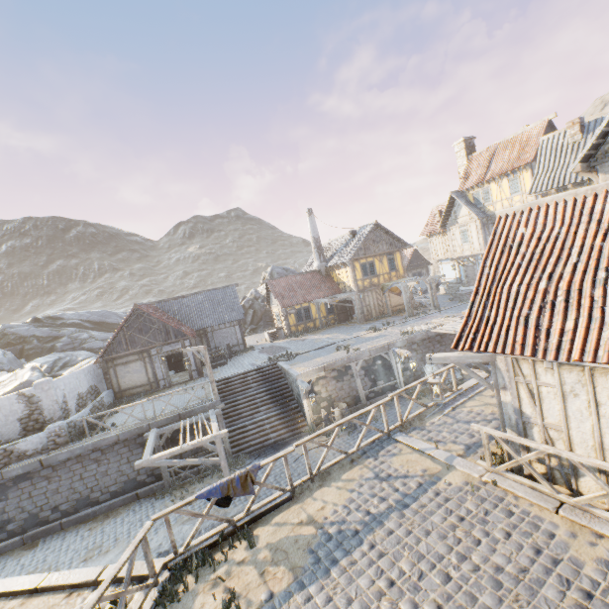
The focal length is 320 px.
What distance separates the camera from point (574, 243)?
692cm

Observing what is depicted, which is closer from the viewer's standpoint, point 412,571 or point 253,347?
point 412,571

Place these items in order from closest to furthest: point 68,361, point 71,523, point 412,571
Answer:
1. point 412,571
2. point 71,523
3. point 68,361

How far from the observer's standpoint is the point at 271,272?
3961 cm

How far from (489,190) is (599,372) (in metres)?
26.0

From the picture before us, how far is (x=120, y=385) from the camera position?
2058 centimetres

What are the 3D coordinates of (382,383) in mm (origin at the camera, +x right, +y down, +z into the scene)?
(4927, 5025, 20125)

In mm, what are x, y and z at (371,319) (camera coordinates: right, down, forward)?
(6238, 1411, 29559)

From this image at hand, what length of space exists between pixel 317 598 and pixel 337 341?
19.2 meters

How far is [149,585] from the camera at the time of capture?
20.0 feet

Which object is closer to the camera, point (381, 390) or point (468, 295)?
point (381, 390)

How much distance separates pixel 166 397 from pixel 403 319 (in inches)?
754

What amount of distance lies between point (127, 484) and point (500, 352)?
1705cm

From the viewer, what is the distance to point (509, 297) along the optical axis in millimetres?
7378

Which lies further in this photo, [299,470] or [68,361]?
[68,361]

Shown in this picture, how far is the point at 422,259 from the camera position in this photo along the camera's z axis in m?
44.7

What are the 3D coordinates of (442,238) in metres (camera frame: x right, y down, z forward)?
(14.73, -7.08, 34.14)

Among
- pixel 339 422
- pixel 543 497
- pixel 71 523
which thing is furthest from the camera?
pixel 71 523

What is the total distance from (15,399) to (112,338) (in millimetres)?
5594

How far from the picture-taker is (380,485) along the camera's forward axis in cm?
791

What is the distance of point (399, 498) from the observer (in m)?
7.36

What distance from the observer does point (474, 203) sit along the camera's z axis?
28.3 metres

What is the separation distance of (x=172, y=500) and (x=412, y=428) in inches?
452
